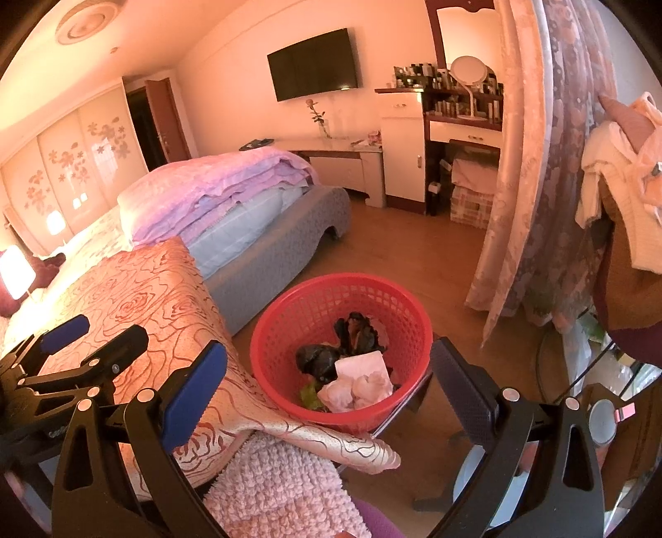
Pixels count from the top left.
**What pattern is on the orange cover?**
It has a pattern of roses and swirling lines.

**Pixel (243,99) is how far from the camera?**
~2.31 meters.

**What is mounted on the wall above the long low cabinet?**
A flat black TV.

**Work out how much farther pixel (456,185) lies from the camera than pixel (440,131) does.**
~0.20 meters.

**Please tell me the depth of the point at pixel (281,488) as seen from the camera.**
~0.18 meters.

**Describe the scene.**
This is a bedroom with a large bed, a wardrobe, a vanity with a mirror and a wall-mounted screen. In front, a red plastic basket holds some crumpled items, with black gripper arms on either side. Patterned curtains and a pile of clothes are on the right.

